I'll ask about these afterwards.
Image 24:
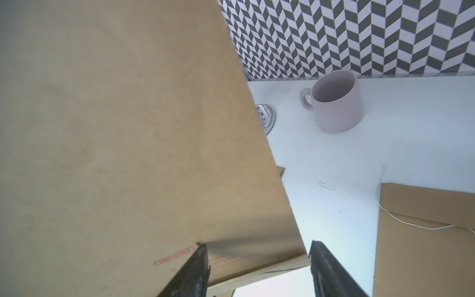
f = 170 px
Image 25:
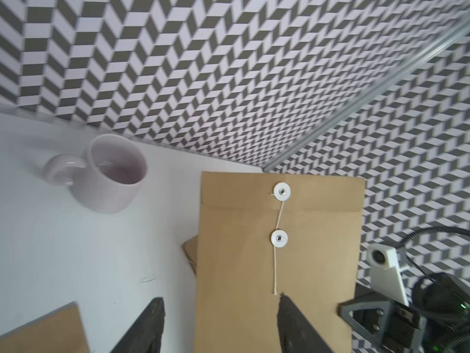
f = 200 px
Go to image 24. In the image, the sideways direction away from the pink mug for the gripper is left.
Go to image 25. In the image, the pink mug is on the left.
